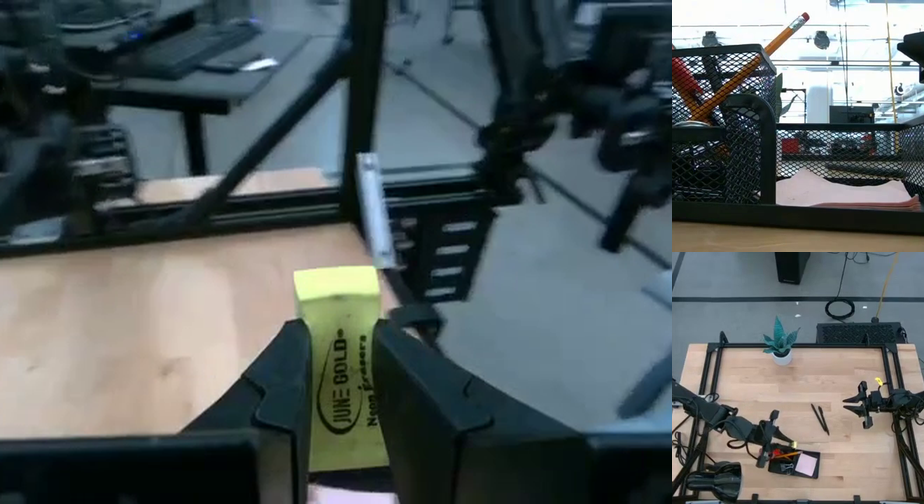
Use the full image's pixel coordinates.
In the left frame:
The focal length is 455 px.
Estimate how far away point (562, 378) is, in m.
1.479
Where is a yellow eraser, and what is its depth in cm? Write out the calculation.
Position in the image: (339, 360)
Opposite edges: (336, 268), (351, 468)
Apparent size = √((351 - 336)² + (468 - 268)²) = 201 px
Actual size ≈ 4.8 cm
Distance = focal length · actual size / apparent size = 455 · 4.8 / 201 = 10.9 cm
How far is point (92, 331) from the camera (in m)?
0.471
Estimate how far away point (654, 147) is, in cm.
45.6
